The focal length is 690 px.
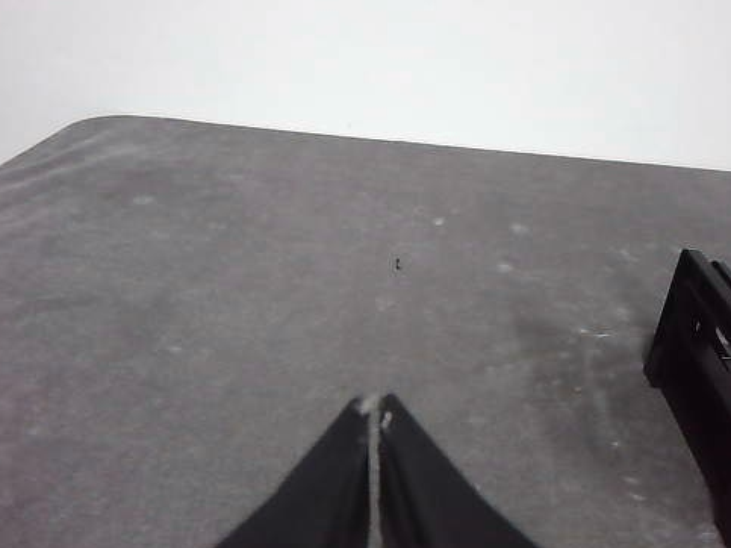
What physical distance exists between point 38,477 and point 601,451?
0.835ft

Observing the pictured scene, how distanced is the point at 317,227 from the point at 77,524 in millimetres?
300

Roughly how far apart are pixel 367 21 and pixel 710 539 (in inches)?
21.98

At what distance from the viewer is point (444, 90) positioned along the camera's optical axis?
714 millimetres

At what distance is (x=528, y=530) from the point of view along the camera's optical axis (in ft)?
0.946

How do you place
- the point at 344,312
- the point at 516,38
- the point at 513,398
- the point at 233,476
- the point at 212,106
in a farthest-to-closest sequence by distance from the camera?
the point at 212,106
the point at 516,38
the point at 344,312
the point at 513,398
the point at 233,476

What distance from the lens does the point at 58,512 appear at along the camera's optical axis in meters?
0.284

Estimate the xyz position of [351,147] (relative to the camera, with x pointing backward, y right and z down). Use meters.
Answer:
(-0.719, -0.014, -0.133)

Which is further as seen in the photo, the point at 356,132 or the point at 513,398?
the point at 356,132

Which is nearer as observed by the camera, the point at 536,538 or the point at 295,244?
the point at 536,538

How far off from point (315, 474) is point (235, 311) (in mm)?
338

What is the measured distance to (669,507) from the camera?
0.304 meters

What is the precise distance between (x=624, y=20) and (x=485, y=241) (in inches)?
11.98

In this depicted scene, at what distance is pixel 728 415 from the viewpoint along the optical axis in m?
0.305

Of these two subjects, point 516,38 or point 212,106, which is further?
point 212,106

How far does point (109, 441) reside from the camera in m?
0.320

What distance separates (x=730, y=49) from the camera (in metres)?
0.665

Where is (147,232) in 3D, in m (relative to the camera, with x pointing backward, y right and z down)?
(-0.510, -0.161, -0.031)

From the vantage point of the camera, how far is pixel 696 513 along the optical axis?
301 mm

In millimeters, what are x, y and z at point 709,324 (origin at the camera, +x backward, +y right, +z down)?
(-327, 163, 24)

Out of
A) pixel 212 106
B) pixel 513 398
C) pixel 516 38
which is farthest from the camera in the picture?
pixel 212 106

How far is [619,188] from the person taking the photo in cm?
65.3

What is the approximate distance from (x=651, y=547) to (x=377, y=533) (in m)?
0.112
